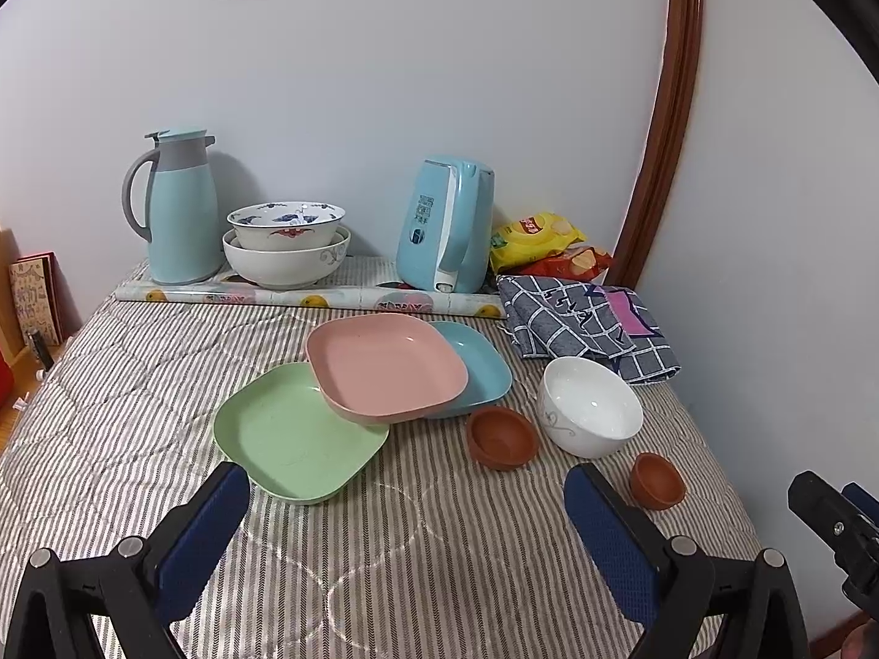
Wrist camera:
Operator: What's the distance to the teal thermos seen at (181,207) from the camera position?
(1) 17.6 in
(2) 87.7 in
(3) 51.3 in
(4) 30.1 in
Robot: 1
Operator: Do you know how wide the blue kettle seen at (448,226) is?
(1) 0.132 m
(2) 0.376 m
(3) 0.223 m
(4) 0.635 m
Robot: 1
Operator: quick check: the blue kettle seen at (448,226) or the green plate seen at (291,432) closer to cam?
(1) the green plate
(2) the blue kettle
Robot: 1
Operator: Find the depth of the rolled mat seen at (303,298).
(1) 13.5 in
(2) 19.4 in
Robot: 2
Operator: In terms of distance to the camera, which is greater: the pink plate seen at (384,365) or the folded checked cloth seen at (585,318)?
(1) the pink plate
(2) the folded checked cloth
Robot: 2
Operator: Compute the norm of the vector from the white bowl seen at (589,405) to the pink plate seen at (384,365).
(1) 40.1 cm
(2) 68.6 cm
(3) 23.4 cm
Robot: 3
